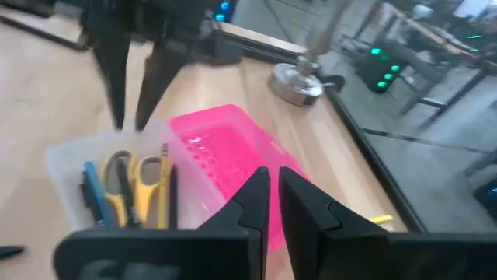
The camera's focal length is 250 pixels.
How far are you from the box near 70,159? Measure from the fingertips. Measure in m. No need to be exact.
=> 0.26 m
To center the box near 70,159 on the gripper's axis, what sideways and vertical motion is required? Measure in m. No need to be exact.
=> 0.20 m left; 0.06 m down
